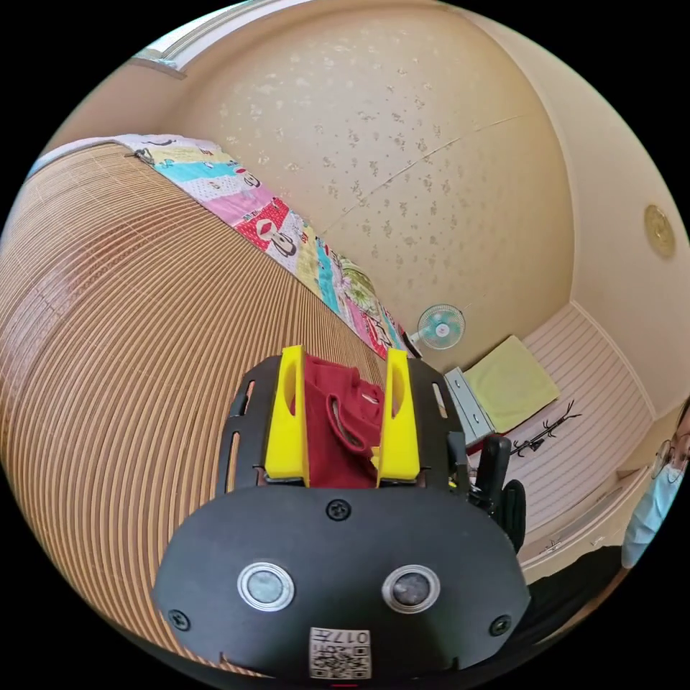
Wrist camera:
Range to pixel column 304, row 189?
Pixel column 304, row 189 has a depth from the camera of 107.6 cm.
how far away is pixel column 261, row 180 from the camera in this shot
From where the picture was taken, pixel column 261, row 180 is about 97.7 cm away.
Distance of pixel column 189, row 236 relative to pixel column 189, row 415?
The Euclidean distance from pixel column 189, row 415 to pixel column 189, row 236 measures 38.7 cm.
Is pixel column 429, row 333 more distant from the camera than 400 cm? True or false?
false
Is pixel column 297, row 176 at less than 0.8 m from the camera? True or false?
false
